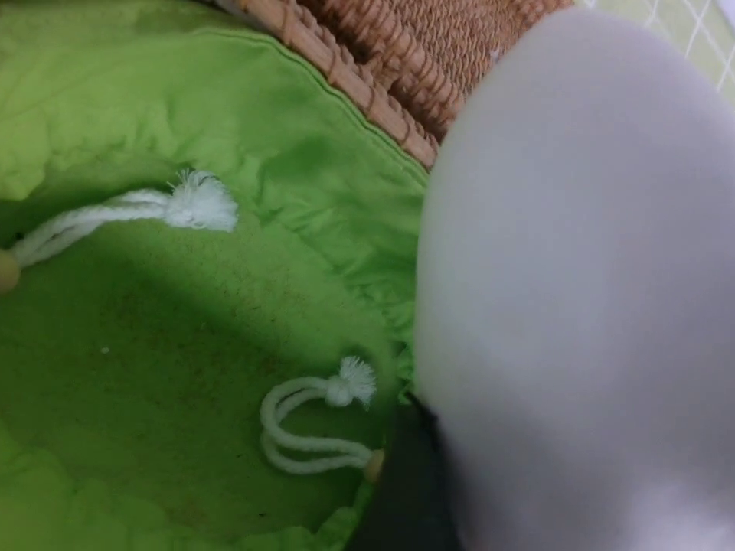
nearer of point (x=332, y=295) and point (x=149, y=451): point (x=149, y=451)
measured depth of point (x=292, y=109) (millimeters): 200
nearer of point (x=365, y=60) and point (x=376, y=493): point (x=376, y=493)
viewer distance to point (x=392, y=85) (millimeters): 215
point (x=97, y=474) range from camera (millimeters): 253
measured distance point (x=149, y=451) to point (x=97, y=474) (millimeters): 21
